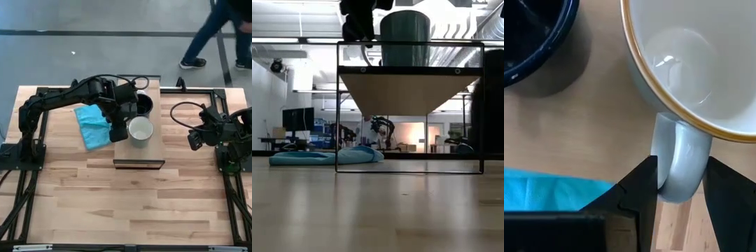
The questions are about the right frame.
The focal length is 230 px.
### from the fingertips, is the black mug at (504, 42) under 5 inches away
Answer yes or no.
no

